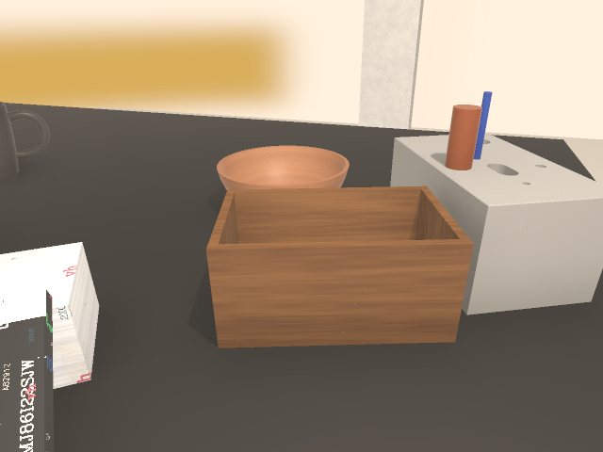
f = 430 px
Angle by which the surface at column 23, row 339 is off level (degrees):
32
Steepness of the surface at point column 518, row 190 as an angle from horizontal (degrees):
0
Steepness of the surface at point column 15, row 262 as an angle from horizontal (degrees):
0
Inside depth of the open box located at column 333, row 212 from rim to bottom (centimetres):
6
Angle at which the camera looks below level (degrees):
26
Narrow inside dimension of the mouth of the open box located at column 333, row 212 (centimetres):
7
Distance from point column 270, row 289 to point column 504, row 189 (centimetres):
15
